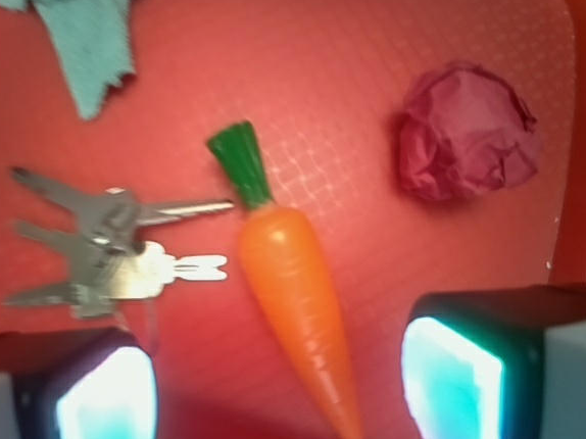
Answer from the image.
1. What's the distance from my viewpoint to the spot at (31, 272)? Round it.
13 centimeters
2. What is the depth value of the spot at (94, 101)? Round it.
13 centimeters
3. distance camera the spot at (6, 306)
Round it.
12 centimeters
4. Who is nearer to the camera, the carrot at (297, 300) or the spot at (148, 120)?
the carrot at (297, 300)
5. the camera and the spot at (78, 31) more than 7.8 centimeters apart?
yes
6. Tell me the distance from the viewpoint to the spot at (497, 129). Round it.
11 centimeters
